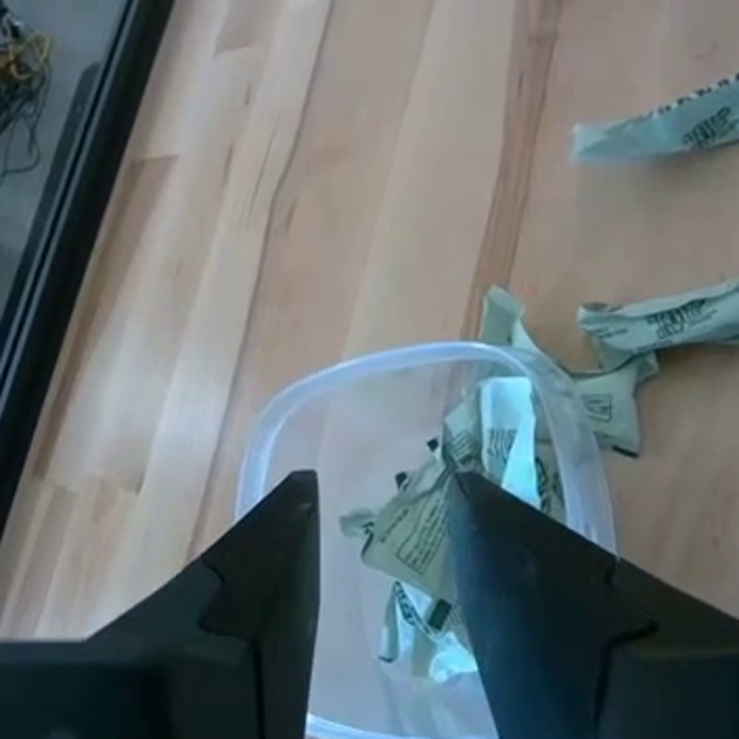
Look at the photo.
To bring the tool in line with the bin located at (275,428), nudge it left.
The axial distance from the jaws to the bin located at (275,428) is 6.5 cm.
